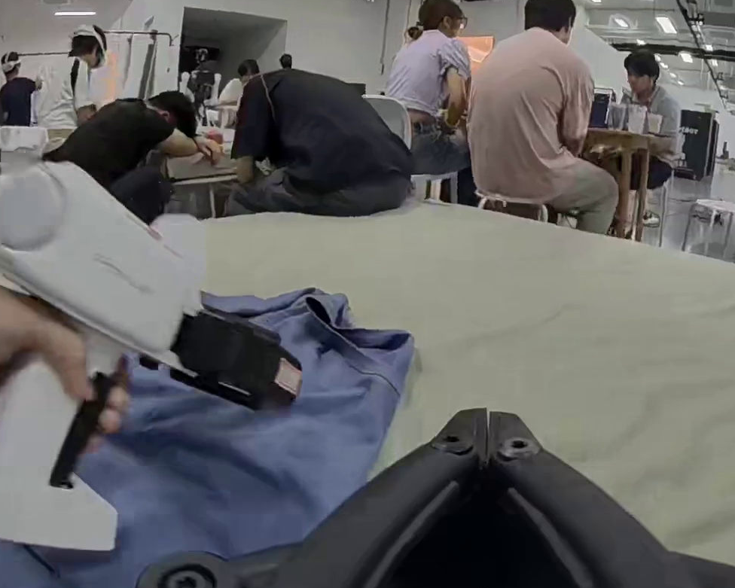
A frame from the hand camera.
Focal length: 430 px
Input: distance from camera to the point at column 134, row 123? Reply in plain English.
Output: The point at column 134, row 123 sits 1.430 metres from the camera.
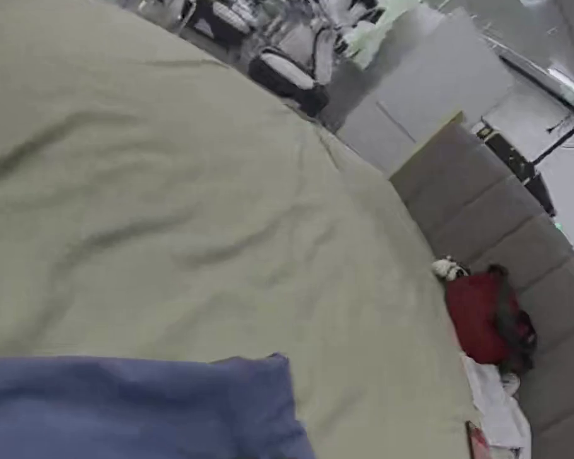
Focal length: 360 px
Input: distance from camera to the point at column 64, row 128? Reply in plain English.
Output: The point at column 64, row 128 sits 0.301 metres from the camera.
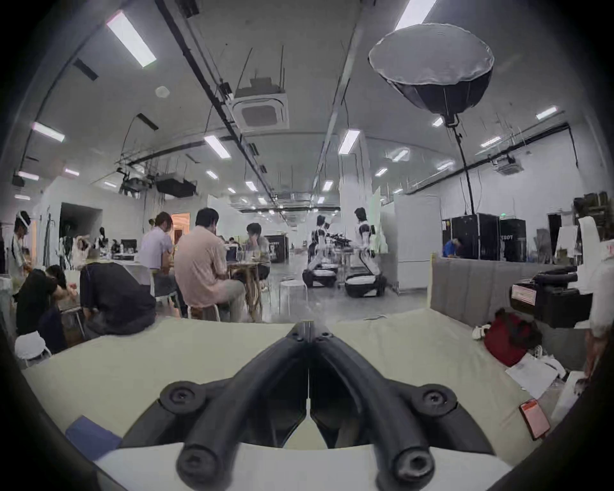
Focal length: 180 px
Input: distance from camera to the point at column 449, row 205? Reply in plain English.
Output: The point at column 449, row 205 sits 5.851 metres from the camera.
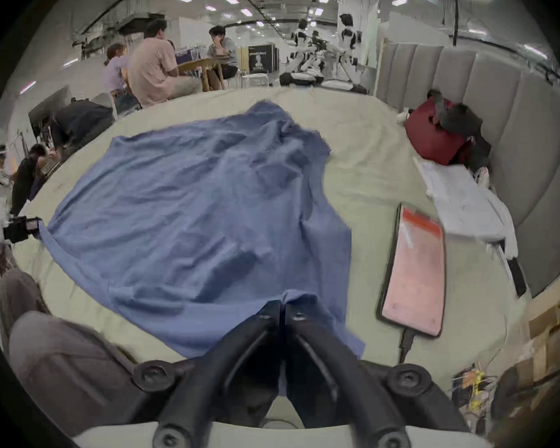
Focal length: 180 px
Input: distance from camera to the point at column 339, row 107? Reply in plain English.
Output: The point at column 339, row 107 sits 0.516 metres from the camera.
